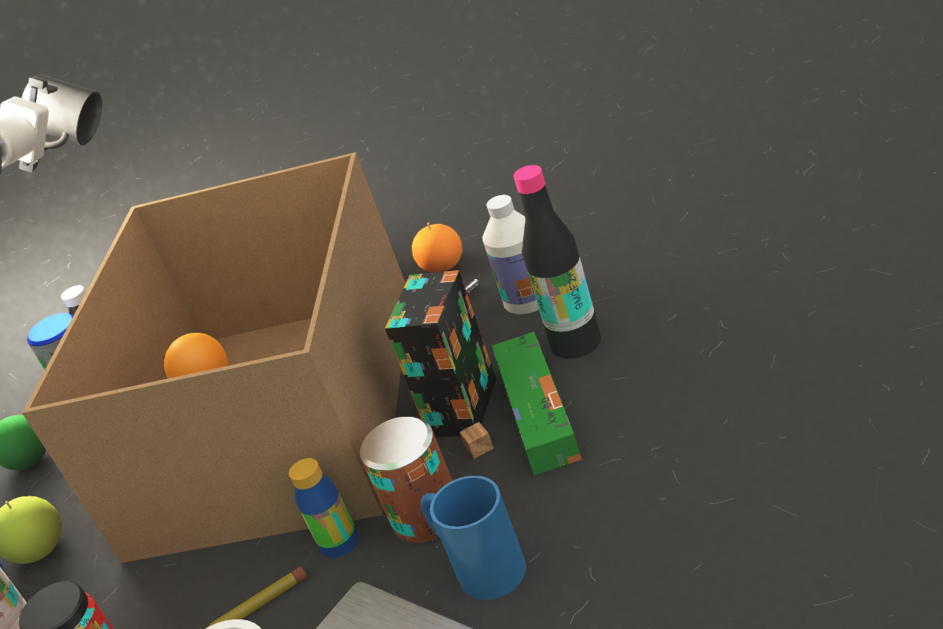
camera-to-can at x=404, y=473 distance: 1.09 m
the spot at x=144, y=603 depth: 1.19 m
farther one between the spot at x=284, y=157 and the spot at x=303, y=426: the spot at x=284, y=157
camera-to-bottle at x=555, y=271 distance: 1.25 m
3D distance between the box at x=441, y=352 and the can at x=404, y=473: 0.15 m
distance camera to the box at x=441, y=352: 1.19 m
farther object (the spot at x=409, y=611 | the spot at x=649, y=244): the spot at x=649, y=244
